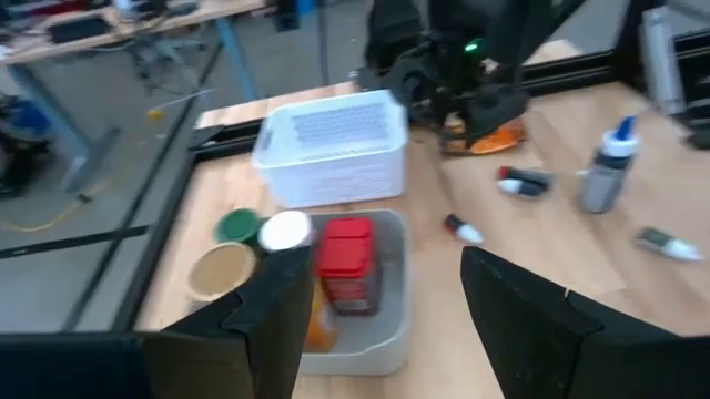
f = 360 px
<question>Estimate the true distance between the surface at (129,101) and the basket seen at (331,141). Answer in mm. Roughly is fine. Tell me briefly.</question>
<answer>Roughly 3182 millimetres.</answer>
<question>Estimate the true distance between the brown jar seen at (222,269) and the red-capped container seen at (348,261). Answer in mm. Roughly is fine. Tell me briefly.</question>
<answer>Roughly 107 millimetres.</answer>
<question>Estimate the true distance between the surface at (379,197) and the surface at (50,37). Answer in mm. Roughly is fine. Tell me briefly.</question>
<answer>Roughly 2001 millimetres.</answer>
<question>Estimate the true distance between the surface at (355,143) and the surface at (92,67). Answer in mm. Roughly is fine. Tell me briefly.</question>
<answer>Roughly 4375 millimetres.</answer>
